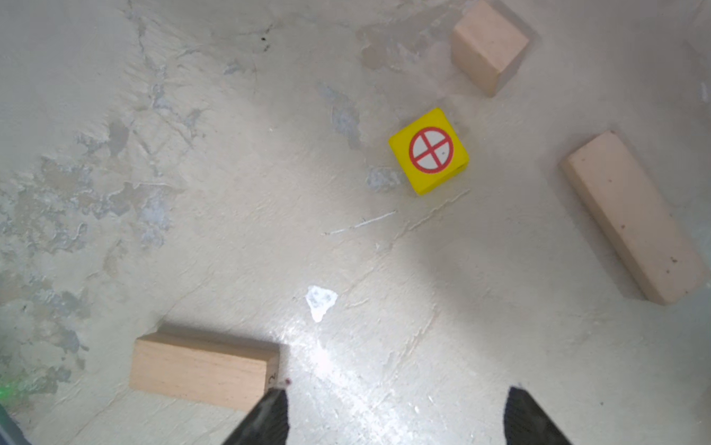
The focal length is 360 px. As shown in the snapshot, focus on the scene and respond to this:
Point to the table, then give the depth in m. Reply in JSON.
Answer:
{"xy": [114, 63], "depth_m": 0.235}

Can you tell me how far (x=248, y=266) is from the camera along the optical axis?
0.683 ft

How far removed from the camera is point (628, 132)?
0.526 ft

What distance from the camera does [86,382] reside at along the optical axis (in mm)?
231

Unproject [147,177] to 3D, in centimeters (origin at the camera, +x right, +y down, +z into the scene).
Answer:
(-12.0, -2.5, 22.6)

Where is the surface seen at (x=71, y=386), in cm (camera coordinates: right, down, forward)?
(-16.3, 8.9, 23.3)

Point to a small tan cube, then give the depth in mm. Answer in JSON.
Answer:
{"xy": [489, 45], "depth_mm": 150}

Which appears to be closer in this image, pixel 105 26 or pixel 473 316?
pixel 473 316

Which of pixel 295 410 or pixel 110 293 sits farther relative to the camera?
pixel 110 293

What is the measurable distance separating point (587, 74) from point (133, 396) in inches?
11.66

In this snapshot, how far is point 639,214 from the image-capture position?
146 millimetres

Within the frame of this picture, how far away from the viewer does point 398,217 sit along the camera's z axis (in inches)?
7.40

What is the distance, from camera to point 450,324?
179mm

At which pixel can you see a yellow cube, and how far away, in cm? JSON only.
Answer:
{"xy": [429, 151], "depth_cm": 16.5}

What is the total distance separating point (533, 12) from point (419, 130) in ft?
0.285

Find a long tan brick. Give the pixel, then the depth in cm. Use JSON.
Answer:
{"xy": [634, 218], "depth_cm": 14.6}

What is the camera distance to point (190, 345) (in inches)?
7.96

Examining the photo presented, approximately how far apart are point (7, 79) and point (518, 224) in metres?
0.325

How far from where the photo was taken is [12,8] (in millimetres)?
256

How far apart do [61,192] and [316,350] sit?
0.182 m

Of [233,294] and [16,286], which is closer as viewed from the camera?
[233,294]
